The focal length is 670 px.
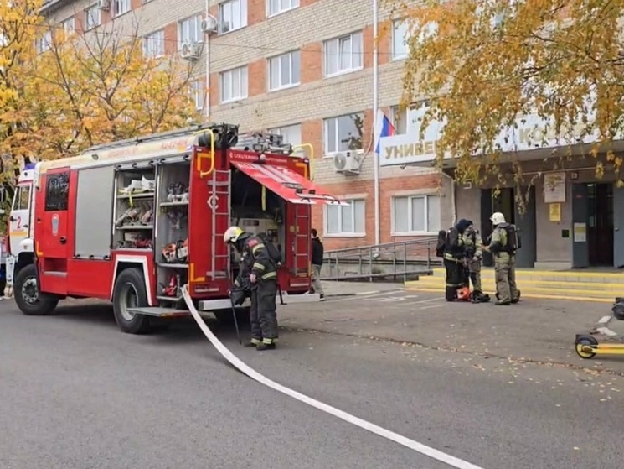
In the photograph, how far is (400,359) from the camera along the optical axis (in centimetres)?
856

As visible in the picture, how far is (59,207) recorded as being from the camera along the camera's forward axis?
12269 millimetres

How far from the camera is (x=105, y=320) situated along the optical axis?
12354mm

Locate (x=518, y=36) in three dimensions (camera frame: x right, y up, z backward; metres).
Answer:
(2.56, 2.44, -8.26)

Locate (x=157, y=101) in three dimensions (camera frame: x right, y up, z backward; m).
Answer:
(-4.33, 3.72, -18.80)

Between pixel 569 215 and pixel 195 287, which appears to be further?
pixel 569 215

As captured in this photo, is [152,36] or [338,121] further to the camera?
[152,36]

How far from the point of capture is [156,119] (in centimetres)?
1878

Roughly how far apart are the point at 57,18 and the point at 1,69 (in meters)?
17.9

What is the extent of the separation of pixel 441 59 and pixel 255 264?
12.3ft

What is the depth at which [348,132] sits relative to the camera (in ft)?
77.3

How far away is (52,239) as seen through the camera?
40.8 feet

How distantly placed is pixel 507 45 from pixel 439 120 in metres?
1.35

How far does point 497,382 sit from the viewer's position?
724 cm

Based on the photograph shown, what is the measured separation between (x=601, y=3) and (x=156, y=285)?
274 inches

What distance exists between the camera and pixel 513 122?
340 inches

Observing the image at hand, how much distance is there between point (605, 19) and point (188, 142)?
569 centimetres

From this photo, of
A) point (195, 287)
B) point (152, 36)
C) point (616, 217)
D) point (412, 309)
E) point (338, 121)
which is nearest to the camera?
point (195, 287)

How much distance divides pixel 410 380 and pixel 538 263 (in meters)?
12.2

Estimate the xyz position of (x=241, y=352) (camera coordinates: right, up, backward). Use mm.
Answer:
(-945, -1586, -8977)

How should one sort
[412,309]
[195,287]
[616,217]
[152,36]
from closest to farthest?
[195,287] → [412,309] → [616,217] → [152,36]

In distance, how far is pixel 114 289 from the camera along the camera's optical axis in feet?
35.2
